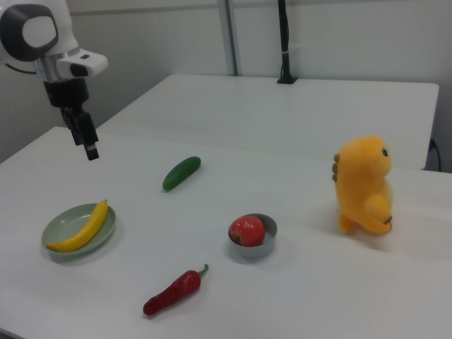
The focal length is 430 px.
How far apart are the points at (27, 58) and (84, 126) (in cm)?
16.8
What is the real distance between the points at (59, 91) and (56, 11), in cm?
14.2
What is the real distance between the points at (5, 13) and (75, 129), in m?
0.250
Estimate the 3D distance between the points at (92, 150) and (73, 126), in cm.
5.9
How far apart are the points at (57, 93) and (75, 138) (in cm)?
14.6
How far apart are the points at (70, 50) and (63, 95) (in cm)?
8.6
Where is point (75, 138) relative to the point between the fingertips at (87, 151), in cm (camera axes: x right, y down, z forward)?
-3.1, -3.0, 2.1
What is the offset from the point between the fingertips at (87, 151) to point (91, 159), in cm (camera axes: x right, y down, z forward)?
2.2, 1.9, -4.0
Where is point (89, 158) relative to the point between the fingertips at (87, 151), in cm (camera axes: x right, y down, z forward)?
1.8, 1.6, -4.4
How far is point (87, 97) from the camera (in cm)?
84.3
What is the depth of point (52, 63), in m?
0.771
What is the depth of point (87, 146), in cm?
84.8
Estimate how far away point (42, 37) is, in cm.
70.1
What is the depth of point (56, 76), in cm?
78.3
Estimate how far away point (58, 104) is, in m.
0.818
